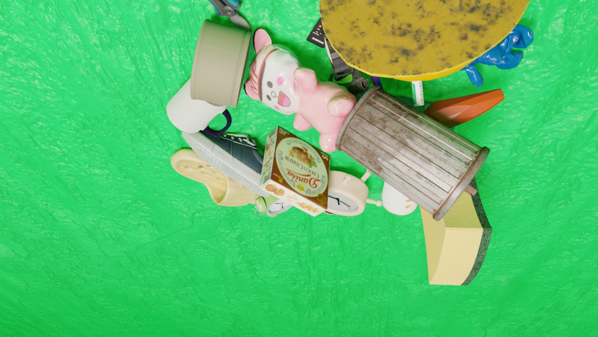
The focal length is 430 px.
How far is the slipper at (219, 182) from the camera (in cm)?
99.7
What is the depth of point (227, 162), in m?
0.859
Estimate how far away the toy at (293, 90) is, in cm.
71.4
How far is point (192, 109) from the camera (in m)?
0.758
